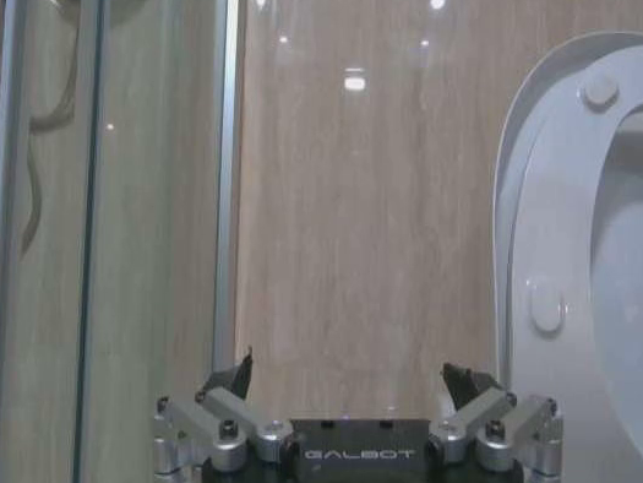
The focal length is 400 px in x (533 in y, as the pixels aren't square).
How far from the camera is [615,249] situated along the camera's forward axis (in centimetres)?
47.6

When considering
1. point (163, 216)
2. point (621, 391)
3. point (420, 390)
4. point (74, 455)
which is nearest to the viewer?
point (74, 455)

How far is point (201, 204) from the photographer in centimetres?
68.6

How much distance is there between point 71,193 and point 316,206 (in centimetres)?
44.8

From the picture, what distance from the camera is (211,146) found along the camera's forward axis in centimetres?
71.6

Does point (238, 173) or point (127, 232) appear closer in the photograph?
point (127, 232)

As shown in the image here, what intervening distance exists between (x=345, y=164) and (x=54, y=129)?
497 mm

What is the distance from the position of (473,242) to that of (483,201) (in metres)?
0.063

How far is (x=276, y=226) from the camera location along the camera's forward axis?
758 millimetres

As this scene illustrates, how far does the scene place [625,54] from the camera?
1.492 ft

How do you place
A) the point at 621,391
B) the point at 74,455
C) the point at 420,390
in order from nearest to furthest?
1. the point at 74,455
2. the point at 621,391
3. the point at 420,390

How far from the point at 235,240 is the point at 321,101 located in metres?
0.263

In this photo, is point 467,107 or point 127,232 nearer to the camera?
point 127,232

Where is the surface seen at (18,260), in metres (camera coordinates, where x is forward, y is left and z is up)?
(0.327, 0.245, -0.012)

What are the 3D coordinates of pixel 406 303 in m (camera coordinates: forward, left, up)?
(0.728, -0.154, -0.085)

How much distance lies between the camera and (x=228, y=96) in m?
0.755

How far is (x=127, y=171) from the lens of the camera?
17.86 inches

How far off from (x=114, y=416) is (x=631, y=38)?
74.3 centimetres

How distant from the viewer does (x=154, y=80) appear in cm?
52.2

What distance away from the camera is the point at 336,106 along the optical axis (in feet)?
2.562

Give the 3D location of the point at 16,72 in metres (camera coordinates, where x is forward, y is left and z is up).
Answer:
(0.340, 0.255, 0.106)

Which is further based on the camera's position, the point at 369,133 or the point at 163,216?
the point at 369,133

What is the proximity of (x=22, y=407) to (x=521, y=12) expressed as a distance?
89.8cm
